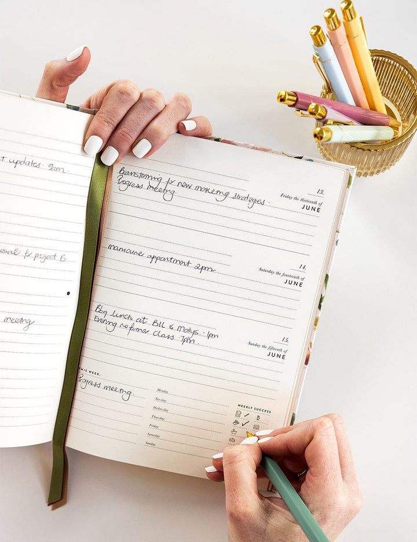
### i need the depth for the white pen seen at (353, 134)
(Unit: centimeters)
48.0 cm

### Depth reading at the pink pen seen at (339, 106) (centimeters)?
49.2 cm

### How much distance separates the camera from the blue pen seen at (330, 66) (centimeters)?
47.7 cm

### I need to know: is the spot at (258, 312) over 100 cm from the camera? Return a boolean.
false

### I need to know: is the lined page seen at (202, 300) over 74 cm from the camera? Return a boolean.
false

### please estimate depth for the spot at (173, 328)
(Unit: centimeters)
48.8 cm

